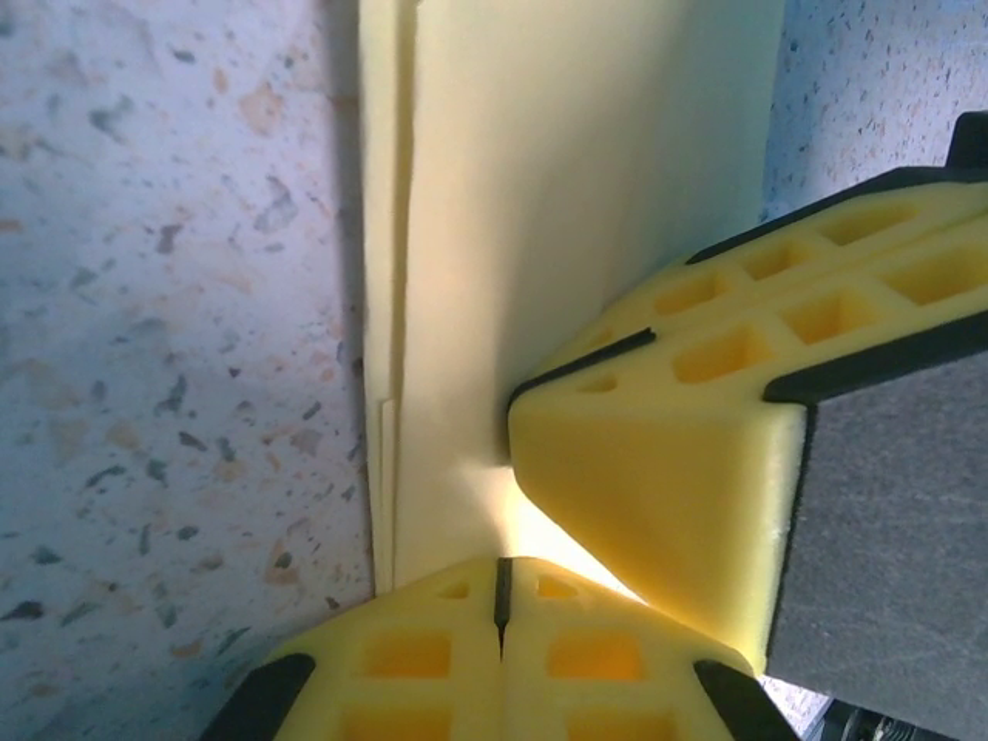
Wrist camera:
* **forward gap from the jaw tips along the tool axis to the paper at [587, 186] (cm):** 2.1
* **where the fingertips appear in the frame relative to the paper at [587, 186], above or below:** below
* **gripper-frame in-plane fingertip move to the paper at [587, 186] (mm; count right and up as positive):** 12, 57
